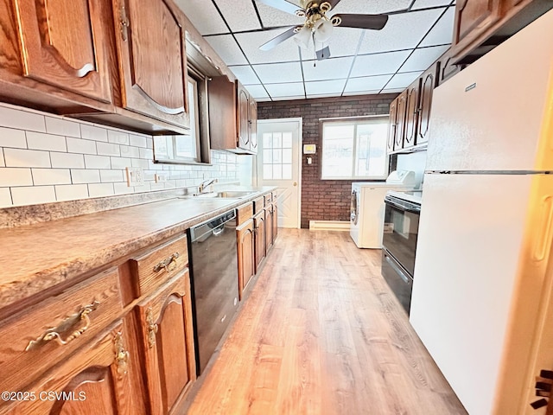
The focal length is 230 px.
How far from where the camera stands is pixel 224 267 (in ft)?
4.89

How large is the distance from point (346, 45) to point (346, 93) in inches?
68.2

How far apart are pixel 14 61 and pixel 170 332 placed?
3.32 ft

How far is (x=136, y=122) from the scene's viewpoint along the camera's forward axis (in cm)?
128

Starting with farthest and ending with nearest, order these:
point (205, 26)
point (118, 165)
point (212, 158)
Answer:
point (212, 158)
point (205, 26)
point (118, 165)

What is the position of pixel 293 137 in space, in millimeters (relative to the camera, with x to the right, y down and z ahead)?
(326, -1361, 4492)

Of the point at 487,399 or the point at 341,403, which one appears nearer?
the point at 487,399

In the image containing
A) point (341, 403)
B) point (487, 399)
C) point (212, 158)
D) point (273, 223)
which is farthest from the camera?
point (273, 223)

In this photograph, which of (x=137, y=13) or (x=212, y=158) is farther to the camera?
(x=212, y=158)

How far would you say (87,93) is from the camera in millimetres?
869

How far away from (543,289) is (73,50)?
6.09ft

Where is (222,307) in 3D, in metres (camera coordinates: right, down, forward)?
(-0.35, 0.64, 1.49)

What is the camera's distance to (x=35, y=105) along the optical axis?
96 centimetres

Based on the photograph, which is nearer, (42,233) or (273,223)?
(42,233)

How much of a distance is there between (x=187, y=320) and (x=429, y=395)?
1.31 metres

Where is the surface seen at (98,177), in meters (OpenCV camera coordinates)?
(-0.97, -0.16, 1.26)

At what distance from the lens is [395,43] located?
232cm

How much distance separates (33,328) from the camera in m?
0.48

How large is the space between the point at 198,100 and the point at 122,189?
1446 mm

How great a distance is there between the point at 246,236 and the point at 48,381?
1.49 m

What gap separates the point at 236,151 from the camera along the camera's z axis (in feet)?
10.0

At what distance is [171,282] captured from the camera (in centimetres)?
94

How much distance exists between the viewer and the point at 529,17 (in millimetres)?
1037
